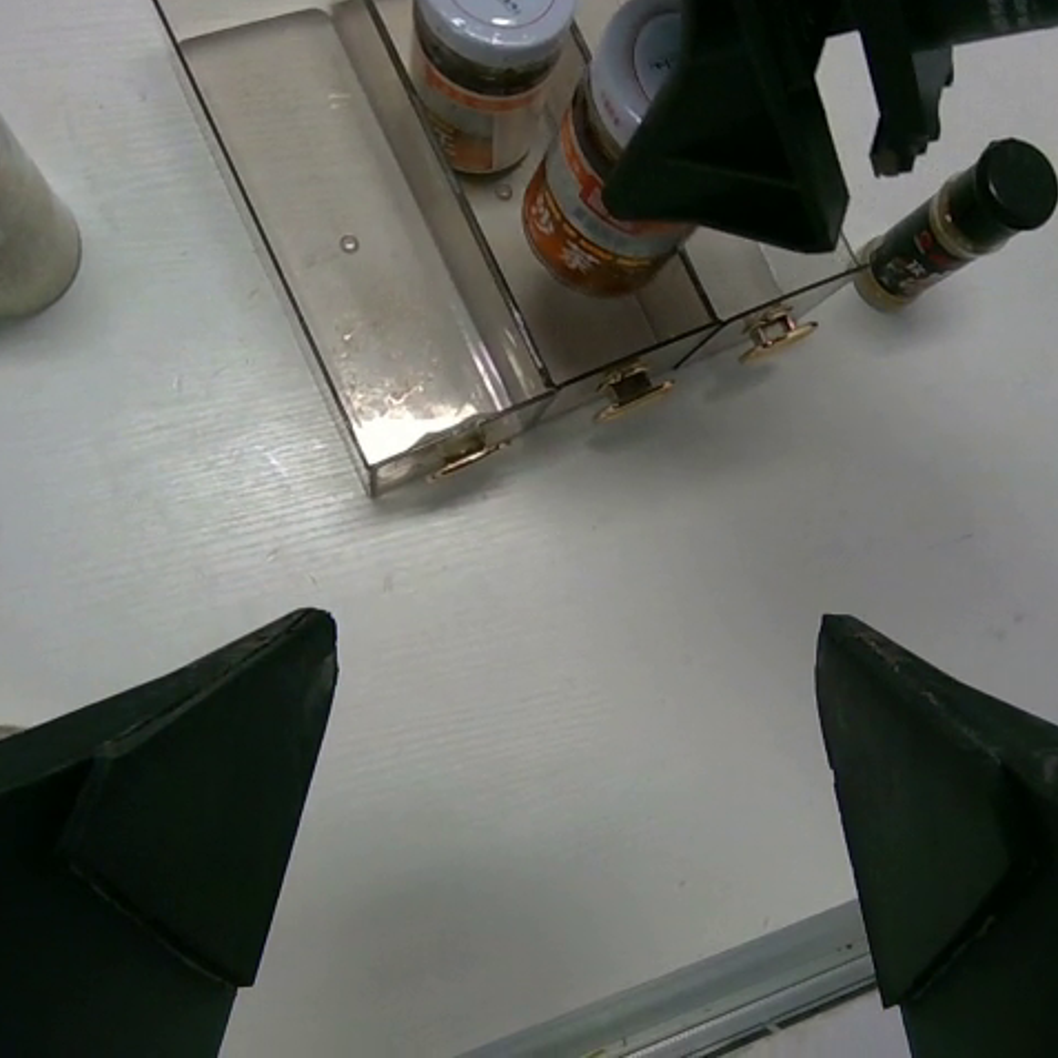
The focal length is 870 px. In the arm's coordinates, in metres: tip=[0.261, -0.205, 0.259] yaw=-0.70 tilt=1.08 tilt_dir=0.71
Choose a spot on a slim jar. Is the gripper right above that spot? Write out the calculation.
Slim jar: pixel (482, 47)
Going straight down, the gripper lands at: (423, 665)
Gap right in the image ≈ 0.001 m
Gap up in the image ≈ 0.226 m
Image right, in the arm's axes = (cos(yaw), sin(yaw)) = (cos(-0.70), sin(-0.70)) = (0.765, -0.644)
Image up, in the arm's axes = (-sin(yaw), cos(yaw)) = (0.644, 0.765)
Move = gap right × image right + gap up × image up = 0.001 × (0.765, -0.644) + 0.226 × (0.644, 0.765) = (0.146, 0.172) m
New position = tip + move = (0.261, -0.205) + (0.146, 0.172) = (0.407, -0.033) m
Length of the move = √(0.146² + 0.172²) = 0.226 m
Lined up (within 0.02 m)? 0.226 ≥ 0.02, so no
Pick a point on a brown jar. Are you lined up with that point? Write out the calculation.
Brown jar: pixel (602, 253)
Going straight down, the gripper lands at: (423, 665)
Gap right in the image ≈ 0.047 m
Gap up in the image ≈ 0.146 m
Image right, in the arm's axes = (cos(yaw), sin(yaw)) = (cos(-0.70), sin(-0.70)) = (0.765, -0.644)
Image up, in the arm's axes = (-sin(yaw), cos(yaw)) = (0.644, 0.765)
Move = gap right × image right + gap up × image up = 0.047 × (0.765, -0.644) + 0.146 × (0.644, 0.765) = (0.130, 0.081) m
New position = tip + move = (0.261, -0.205) + (0.130, 0.081) = (0.391, -0.124) m
Length of the move = √(0.130² + 0.081²) = 0.153 m
Lined up (within 0.02 m)? 0.153 ≥ 0.02, so no
